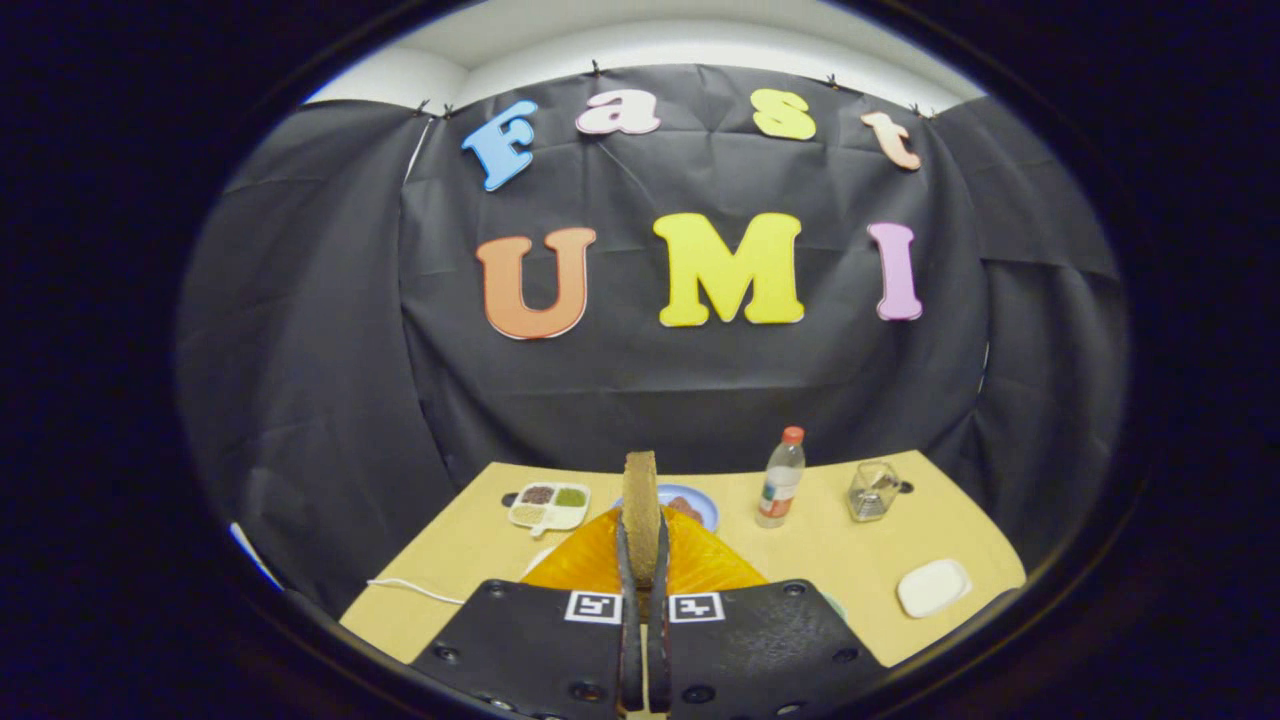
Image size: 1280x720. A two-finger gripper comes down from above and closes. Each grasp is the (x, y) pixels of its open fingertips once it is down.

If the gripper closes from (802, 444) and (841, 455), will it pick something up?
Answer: No

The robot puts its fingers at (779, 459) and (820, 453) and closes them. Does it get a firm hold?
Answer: No

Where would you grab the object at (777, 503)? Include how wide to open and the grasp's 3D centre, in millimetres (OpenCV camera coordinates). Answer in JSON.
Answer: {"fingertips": [[771, 447], [811, 442]], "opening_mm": 74, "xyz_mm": [232, 147, 475]}

